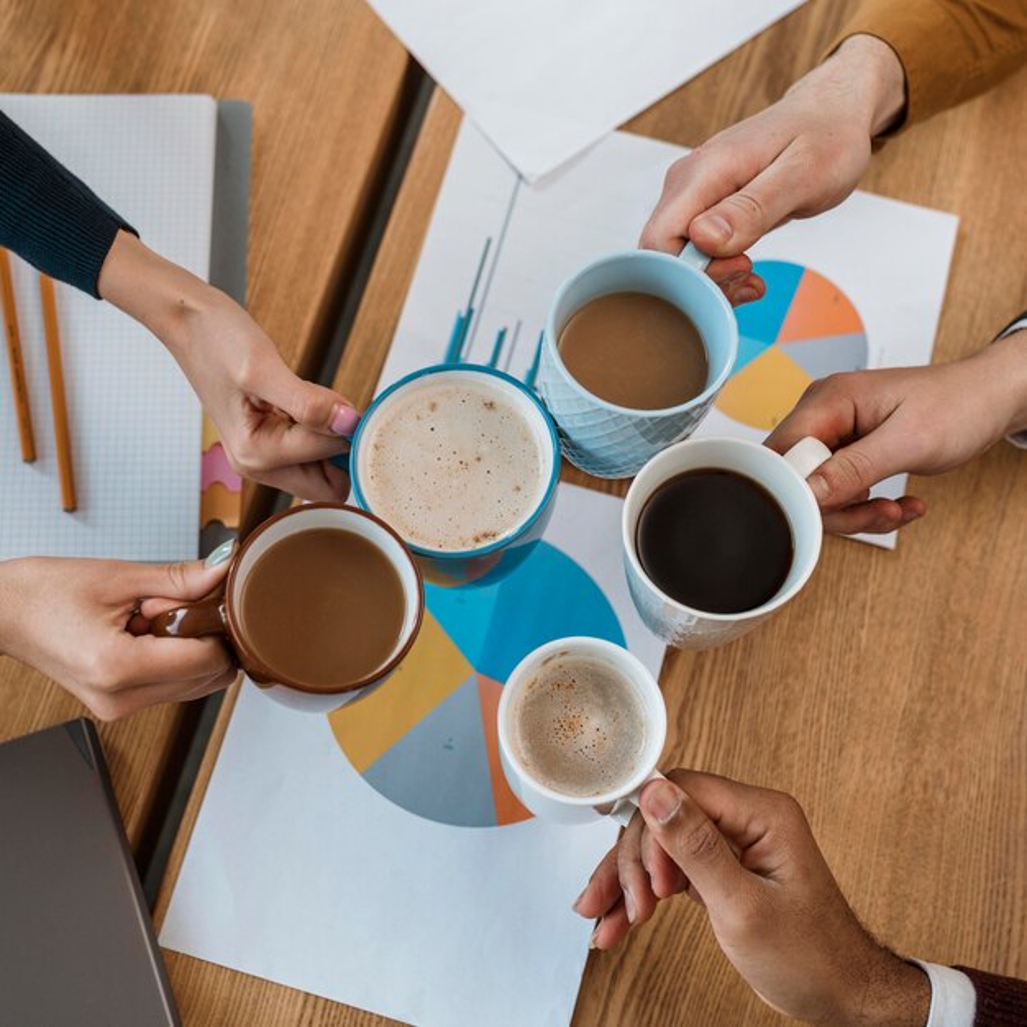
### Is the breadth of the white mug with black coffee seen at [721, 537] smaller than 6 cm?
no

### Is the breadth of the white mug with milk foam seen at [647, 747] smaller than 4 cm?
no

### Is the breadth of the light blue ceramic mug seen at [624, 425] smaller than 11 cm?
yes

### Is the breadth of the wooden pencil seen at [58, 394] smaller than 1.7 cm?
yes

